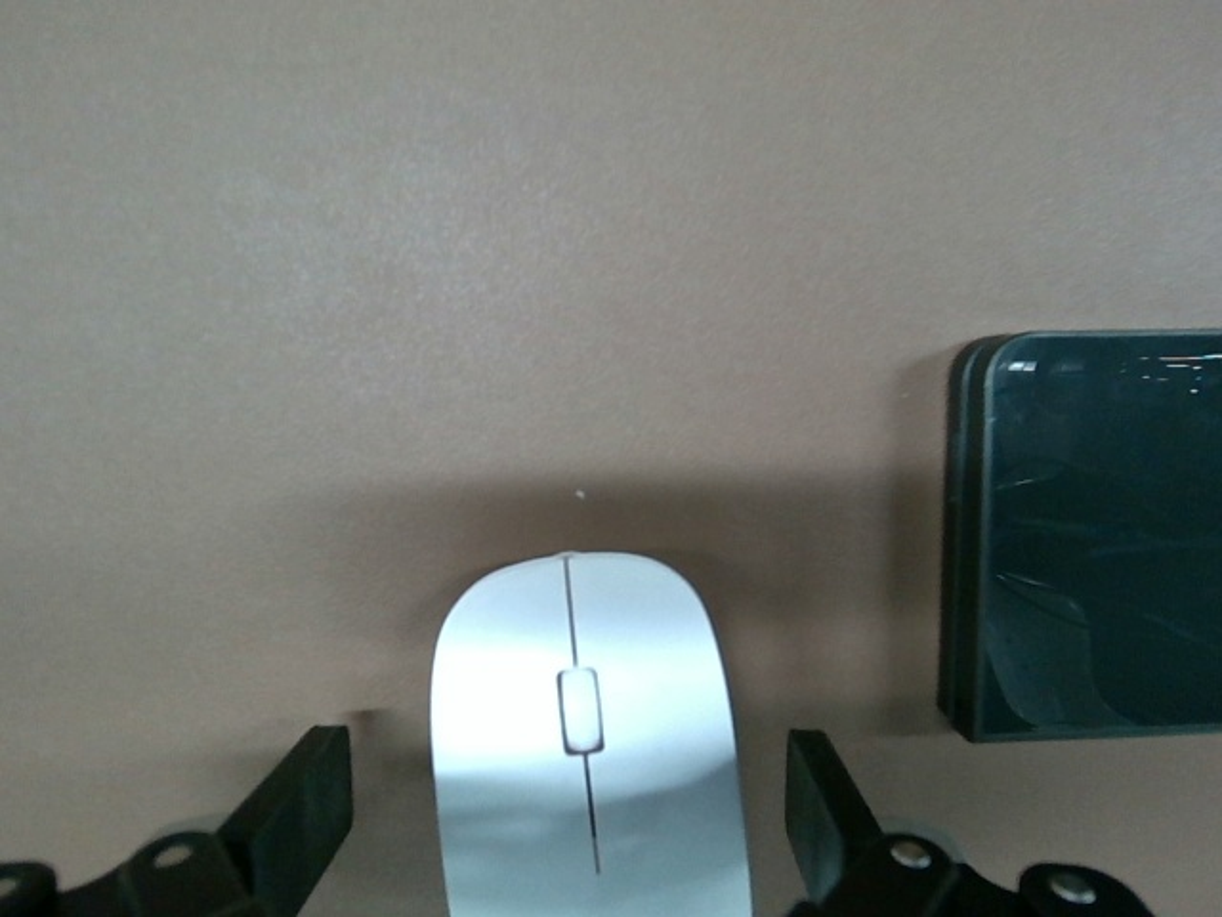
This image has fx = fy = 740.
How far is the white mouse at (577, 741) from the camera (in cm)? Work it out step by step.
Real size ≈ 5.7 cm
Opposite edges: (432, 755), (732, 728)
Apparent size = √((732 − 432)² + (755 − 728)²) = 301 px
Distance from the camera = focal length × real size ÷ apparent size = 740 × 5.7 ÷ 301 = 14.0 cm
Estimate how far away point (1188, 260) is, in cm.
15.5
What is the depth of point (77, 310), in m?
0.14
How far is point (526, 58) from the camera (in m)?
0.14
